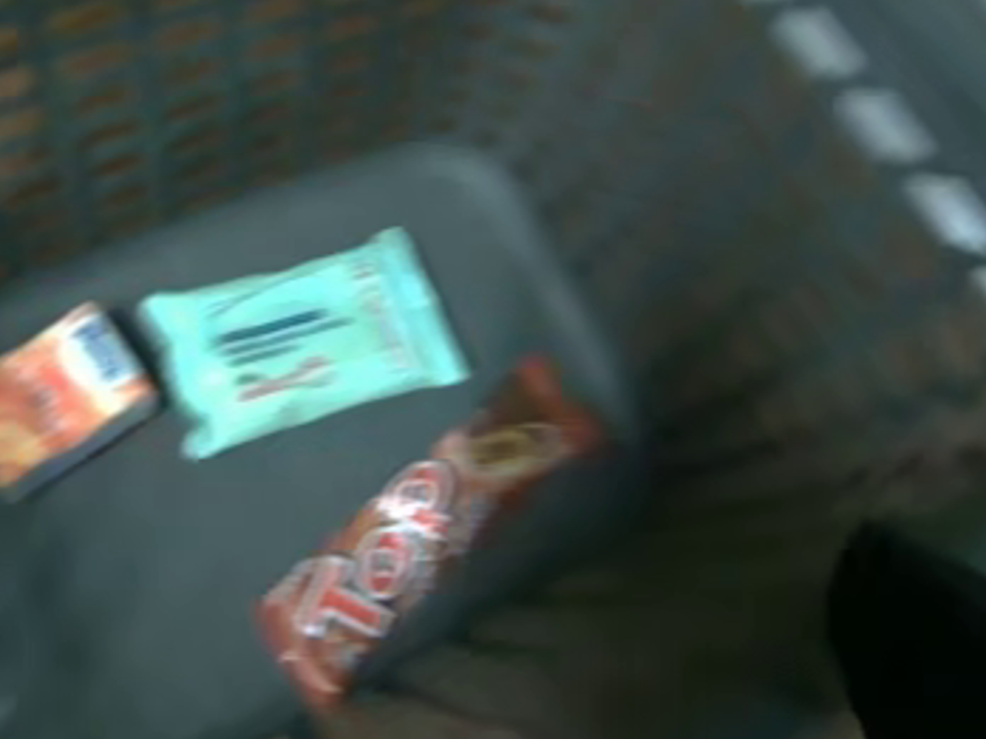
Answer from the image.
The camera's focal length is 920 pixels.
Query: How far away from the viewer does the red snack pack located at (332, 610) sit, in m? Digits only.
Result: 0.380
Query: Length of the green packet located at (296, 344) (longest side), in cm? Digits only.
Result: 13.7
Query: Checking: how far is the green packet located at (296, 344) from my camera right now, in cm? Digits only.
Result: 42.8
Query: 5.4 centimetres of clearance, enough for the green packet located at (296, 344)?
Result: no
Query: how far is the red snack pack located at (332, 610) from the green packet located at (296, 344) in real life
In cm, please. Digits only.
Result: 11.7
